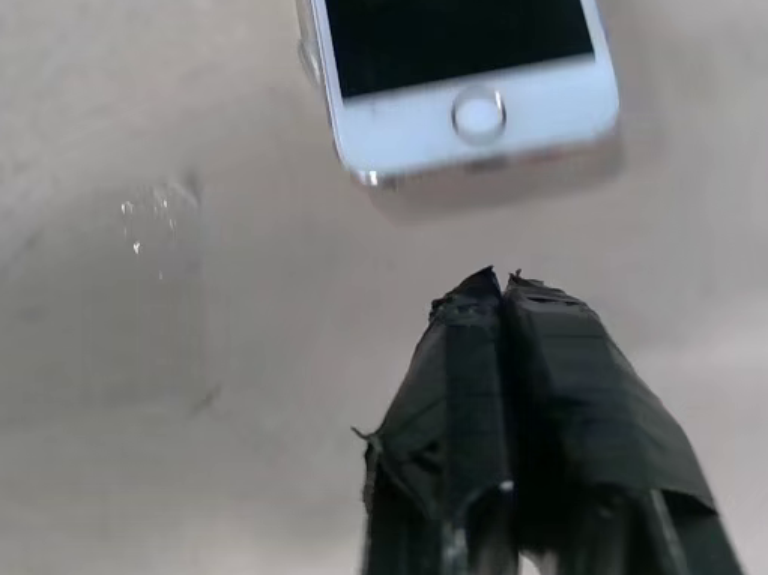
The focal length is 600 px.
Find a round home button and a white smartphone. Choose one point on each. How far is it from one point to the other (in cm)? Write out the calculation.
Round home button: pixel (478, 108), depth ≈ 11.2 cm
White smartphone: pixel (454, 44), depth ≈ 11.3 cm
Gap across the image ≈ 1.3 cm
Depth gap = 11.3 - 11.2 = 0.1 cm
Distance = sqrt(gap across the image^2 + depth gap^2) = sqrt(1.3^2 + 0.1^2) = 1.3 cm
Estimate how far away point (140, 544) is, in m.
0.116
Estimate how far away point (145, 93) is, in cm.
12.8
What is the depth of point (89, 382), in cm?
12.2
